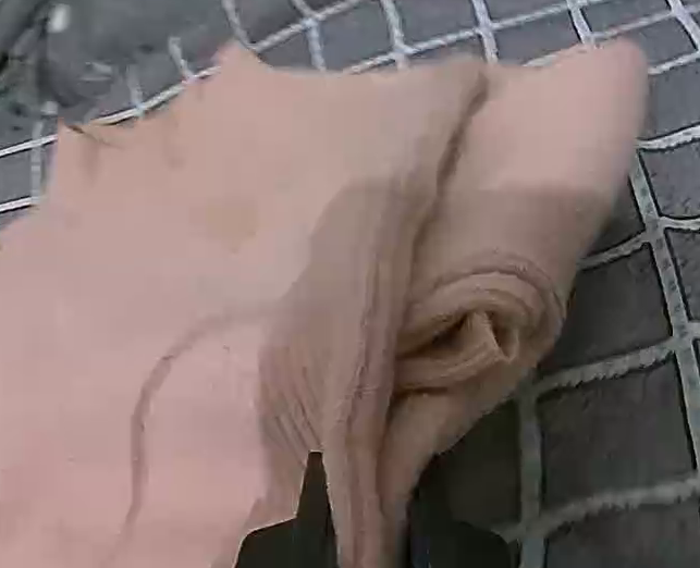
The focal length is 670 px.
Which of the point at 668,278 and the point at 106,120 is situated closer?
the point at 668,278

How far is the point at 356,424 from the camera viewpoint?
4.29 inches

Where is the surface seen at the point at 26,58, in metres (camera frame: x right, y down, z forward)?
(-0.221, -0.155, 0.403)

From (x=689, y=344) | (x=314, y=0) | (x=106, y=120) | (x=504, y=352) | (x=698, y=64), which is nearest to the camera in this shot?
(x=504, y=352)

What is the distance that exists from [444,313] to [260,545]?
0.051 m

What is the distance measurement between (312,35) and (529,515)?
0.265 metres

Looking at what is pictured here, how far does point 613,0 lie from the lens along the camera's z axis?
258 mm

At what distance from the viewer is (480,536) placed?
9.2cm

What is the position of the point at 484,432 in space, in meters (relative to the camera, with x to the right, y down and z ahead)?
(0.033, 0.036, 0.160)

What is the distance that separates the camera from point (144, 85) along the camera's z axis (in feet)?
1.250

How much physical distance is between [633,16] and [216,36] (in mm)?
221

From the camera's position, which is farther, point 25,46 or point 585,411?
point 25,46

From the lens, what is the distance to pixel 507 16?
283 millimetres

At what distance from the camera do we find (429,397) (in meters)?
0.117

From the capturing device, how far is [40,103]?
1.365 feet

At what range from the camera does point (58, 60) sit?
391 millimetres

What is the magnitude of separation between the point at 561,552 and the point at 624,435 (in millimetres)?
30

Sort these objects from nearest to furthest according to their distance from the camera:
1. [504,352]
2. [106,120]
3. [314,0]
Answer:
[504,352] < [314,0] < [106,120]

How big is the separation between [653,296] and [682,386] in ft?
0.096

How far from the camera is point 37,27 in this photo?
15.55 inches

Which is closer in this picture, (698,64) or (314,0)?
(698,64)

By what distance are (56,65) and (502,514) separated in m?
0.390

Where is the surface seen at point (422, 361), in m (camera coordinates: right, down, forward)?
(0.013, 0.014, 0.118)
